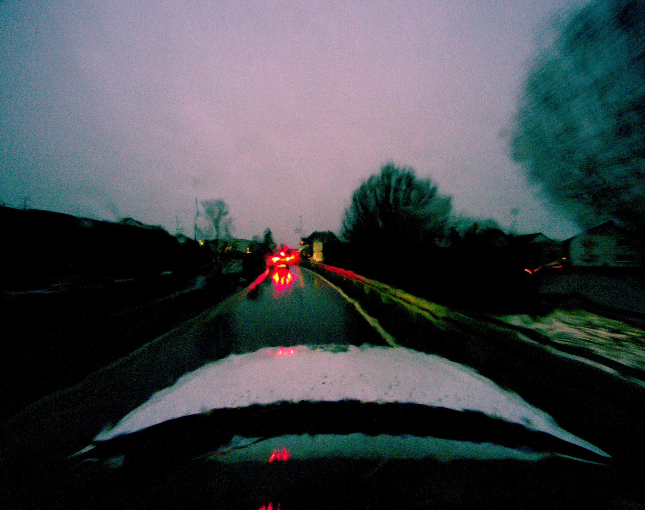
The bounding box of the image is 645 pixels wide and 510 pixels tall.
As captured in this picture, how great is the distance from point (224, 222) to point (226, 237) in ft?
2.19

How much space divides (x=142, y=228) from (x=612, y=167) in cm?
2350

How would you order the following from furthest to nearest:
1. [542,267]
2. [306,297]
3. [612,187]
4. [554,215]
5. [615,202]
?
[306,297] → [542,267] → [554,215] → [615,202] → [612,187]

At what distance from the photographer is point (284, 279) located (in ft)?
93.0

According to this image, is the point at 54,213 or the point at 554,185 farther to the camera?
the point at 54,213

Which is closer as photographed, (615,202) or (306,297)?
(615,202)

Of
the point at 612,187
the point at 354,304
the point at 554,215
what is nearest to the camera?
the point at 612,187

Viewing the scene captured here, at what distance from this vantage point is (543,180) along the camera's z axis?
361cm

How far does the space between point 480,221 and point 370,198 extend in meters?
12.6

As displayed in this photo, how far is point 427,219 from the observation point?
42.0 feet

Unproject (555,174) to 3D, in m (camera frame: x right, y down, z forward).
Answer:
(3.60, -1.23, 3.80)

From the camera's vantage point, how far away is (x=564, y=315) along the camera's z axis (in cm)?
1384

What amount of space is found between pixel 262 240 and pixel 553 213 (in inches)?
951

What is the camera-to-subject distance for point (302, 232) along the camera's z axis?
42437 millimetres

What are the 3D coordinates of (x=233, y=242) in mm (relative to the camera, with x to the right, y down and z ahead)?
(-3912, -446, 10064)

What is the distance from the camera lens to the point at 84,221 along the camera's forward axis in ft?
42.2

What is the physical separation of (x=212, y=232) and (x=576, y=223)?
10733mm

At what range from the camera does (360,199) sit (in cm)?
1395

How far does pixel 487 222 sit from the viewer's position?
20901mm

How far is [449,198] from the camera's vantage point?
42.8 feet

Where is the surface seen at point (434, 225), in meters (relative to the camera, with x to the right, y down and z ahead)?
(5.84, -1.47, 13.06)

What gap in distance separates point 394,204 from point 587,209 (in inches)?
476

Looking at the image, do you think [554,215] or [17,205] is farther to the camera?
[17,205]
